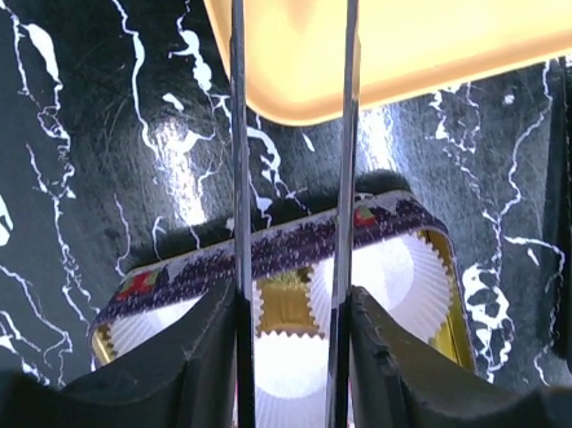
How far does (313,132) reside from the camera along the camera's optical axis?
255 millimetres

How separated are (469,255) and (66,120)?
0.728 feet

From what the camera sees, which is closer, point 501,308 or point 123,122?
point 123,122

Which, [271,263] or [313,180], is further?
[313,180]

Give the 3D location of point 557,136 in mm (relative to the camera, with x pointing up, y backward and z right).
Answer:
(40, -256, 140)

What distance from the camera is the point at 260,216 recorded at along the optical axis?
269 millimetres

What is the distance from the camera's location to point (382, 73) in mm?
244

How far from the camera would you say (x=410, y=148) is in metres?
0.26

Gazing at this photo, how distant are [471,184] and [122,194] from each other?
183 mm

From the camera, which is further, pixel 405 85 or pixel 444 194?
pixel 444 194

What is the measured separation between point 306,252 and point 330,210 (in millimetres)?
52

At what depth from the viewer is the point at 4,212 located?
26.8 centimetres

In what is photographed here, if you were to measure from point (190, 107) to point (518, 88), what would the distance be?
0.535 ft

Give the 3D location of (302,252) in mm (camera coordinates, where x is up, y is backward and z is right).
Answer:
(-17, -222, 7)

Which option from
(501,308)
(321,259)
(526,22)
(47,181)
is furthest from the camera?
(501,308)

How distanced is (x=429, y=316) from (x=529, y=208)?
8.1 cm

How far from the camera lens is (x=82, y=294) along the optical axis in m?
0.28

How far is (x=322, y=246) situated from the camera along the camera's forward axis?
222 millimetres

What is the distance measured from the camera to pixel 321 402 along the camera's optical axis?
27.9 cm

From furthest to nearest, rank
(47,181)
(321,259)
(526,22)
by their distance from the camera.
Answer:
1. (47,181)
2. (526,22)
3. (321,259)

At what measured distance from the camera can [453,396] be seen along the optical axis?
0.07 meters

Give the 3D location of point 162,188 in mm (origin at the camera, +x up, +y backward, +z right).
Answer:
(13, -264, -64)

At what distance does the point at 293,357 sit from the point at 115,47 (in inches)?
7.17
